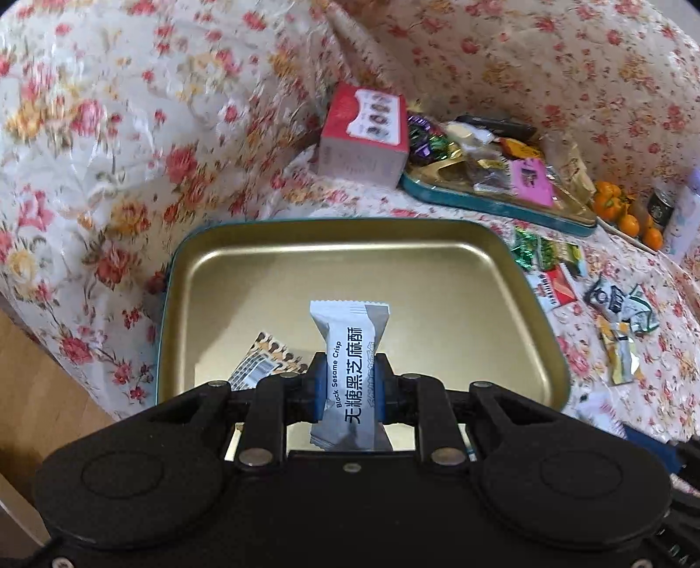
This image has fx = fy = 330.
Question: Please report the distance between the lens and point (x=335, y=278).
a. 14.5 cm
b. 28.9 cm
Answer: b

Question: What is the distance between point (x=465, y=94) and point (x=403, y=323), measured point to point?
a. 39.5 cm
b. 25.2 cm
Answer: a

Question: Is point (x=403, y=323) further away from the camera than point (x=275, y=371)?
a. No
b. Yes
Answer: b

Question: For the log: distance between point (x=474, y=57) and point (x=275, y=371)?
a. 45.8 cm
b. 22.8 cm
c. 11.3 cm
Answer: a

